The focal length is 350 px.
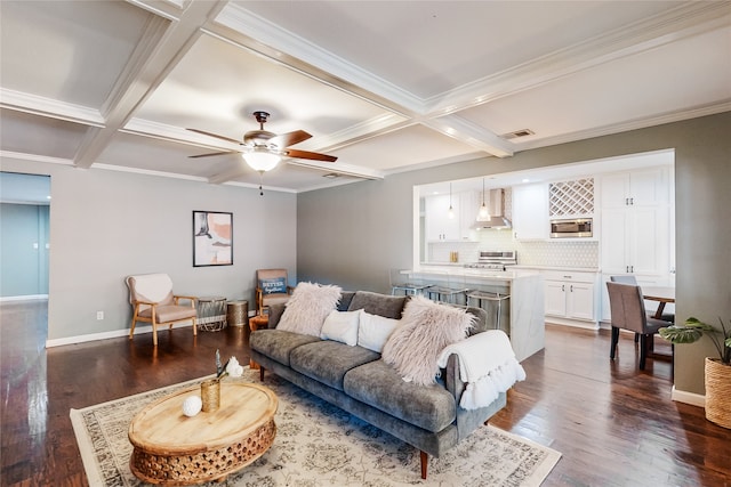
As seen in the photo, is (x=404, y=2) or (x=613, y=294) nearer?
(x=404, y=2)

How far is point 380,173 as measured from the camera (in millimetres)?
5688

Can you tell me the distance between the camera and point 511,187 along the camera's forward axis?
6.88m

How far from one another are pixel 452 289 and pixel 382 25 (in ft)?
11.3

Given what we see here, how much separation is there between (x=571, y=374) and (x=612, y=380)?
36cm

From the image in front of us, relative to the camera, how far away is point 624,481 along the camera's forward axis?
80.0 inches

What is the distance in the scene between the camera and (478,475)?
208 cm

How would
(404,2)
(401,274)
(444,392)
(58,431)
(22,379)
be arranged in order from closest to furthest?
1. (404,2)
2. (444,392)
3. (58,431)
4. (22,379)
5. (401,274)

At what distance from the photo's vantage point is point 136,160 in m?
4.86

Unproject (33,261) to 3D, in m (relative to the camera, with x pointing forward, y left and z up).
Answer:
(8.52, 8.12, -0.45)

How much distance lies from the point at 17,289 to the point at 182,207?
6.06m

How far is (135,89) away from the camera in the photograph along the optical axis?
96.3 inches

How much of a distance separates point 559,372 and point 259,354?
3.20 metres

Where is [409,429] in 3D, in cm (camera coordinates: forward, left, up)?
(212, -27, -113)

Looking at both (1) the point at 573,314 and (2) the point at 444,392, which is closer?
(2) the point at 444,392

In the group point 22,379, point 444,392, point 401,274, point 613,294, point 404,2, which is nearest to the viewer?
point 404,2

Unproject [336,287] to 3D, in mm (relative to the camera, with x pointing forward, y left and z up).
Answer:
(3715, 311, -476)

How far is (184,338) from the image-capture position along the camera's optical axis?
518 cm

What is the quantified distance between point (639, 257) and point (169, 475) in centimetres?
657

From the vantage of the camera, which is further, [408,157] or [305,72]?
[408,157]

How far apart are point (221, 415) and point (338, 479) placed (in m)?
0.79

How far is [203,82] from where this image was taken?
2545 millimetres

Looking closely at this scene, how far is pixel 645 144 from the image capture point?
130 inches
